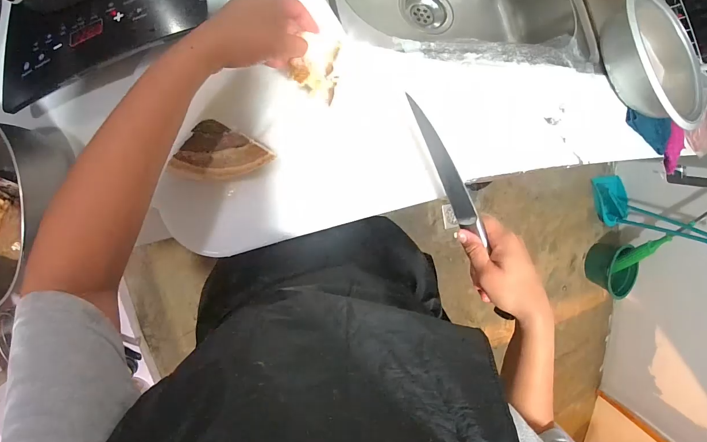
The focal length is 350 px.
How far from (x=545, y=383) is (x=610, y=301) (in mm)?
1728

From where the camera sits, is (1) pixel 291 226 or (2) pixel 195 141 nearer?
(2) pixel 195 141

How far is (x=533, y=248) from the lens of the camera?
1.517m

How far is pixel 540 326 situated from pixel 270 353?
0.260m

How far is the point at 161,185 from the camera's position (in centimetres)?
33.9

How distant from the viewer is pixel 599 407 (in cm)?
157.3

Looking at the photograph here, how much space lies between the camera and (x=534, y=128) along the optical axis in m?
0.421

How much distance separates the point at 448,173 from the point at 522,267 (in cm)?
11.9

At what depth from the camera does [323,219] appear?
38.2 cm

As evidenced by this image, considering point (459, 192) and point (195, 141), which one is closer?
point (195, 141)

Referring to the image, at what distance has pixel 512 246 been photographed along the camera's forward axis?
32.4 centimetres

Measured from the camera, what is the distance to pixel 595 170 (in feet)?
4.540

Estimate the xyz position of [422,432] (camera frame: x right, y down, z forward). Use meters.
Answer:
(0.040, 0.117, 0.169)

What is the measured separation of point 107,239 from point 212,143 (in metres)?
0.138

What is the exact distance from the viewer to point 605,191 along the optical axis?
137.9 centimetres

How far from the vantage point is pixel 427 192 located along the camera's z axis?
1.292 ft

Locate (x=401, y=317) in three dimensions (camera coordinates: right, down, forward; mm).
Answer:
(36, 72, 255)

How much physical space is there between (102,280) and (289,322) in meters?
0.139

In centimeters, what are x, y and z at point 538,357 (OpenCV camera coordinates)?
(18.9, 13.1, 29.9)

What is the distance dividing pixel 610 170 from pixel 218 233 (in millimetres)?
1747
